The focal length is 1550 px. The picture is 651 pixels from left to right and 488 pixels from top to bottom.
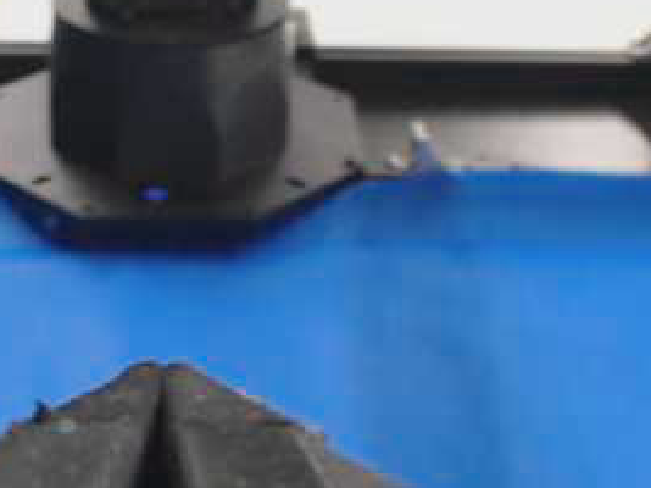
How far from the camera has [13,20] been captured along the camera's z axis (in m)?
2.754

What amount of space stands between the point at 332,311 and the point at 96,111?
0.155 meters

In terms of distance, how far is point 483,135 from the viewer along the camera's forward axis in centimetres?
88.6

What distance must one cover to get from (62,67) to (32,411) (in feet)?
0.682

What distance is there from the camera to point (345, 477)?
121 millimetres

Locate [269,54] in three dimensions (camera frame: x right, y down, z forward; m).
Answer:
(-0.027, -0.092, 0.763)

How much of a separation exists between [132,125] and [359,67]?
22.2 centimetres

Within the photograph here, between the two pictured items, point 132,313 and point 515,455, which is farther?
point 132,313

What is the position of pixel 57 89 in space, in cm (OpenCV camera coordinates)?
(-13.4, -7.8, 77.5)

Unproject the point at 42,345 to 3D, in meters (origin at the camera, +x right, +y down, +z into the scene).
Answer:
(-0.123, 0.044, 0.669)

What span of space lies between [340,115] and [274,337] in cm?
18.9

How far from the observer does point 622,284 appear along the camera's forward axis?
75.0cm

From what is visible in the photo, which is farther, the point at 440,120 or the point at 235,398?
the point at 440,120

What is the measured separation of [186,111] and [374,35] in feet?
6.760

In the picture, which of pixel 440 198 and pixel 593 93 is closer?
pixel 440 198

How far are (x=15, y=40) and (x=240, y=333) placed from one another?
1.057 ft

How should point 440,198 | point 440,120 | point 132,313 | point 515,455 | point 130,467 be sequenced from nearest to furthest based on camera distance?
point 130,467 < point 515,455 < point 132,313 < point 440,198 < point 440,120

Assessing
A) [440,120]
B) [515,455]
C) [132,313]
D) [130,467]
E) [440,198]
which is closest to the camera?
[130,467]

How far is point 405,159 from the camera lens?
33.43 inches

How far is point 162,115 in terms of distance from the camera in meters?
0.745

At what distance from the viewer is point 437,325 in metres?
0.707

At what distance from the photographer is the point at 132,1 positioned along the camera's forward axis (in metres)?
0.752

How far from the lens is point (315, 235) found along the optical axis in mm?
766
